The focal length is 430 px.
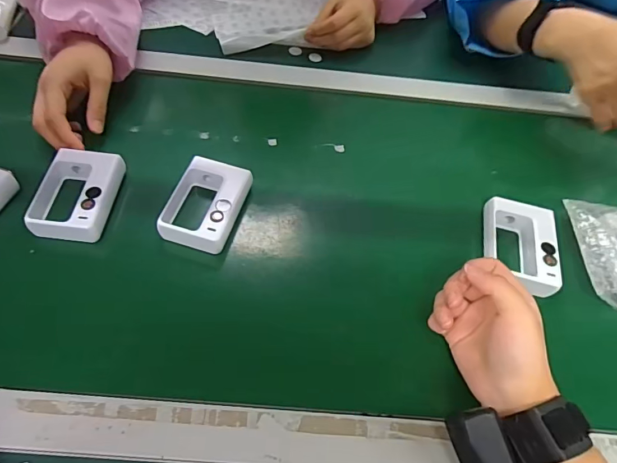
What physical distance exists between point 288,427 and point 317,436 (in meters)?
0.023

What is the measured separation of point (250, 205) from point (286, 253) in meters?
0.070

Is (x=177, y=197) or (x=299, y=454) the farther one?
(x=177, y=197)

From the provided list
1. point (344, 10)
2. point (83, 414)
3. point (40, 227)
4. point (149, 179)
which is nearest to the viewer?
point (83, 414)

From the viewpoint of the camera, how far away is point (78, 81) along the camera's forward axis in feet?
1.432

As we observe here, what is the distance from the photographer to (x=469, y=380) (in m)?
0.344

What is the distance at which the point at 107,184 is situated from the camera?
40.9cm

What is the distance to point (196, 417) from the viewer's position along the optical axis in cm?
31.5

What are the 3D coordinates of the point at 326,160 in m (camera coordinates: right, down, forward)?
(0.019, -0.081, 0.496)

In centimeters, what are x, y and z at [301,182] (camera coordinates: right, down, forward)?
(-0.9, -5.4, 47.4)

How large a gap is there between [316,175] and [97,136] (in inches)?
9.71

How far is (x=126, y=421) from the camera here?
306 millimetres

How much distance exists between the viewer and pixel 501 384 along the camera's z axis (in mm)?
315

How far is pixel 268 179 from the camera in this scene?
46.9 centimetres

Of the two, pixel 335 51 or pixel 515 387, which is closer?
pixel 515 387

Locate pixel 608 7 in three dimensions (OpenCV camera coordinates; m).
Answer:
(0.478, -0.359, 0.730)

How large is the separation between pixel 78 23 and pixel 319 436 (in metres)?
0.464

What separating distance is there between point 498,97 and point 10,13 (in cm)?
65.7

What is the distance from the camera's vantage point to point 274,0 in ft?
2.170

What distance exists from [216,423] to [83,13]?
16.77 inches

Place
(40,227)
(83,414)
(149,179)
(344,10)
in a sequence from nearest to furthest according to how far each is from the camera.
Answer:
(83,414), (40,227), (149,179), (344,10)

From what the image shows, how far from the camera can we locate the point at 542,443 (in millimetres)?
293
